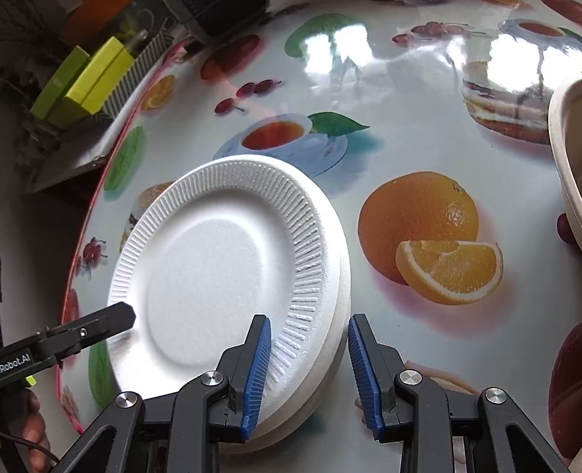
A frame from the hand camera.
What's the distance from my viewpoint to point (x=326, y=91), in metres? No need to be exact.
about 0.20 m
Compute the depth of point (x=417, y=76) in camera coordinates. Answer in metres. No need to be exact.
about 0.17 m
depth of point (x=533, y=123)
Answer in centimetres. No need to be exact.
about 13 cm
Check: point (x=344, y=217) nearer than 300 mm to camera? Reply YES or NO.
YES
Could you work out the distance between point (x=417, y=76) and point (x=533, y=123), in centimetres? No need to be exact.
about 9 cm
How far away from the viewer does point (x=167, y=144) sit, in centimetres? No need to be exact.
about 27 cm
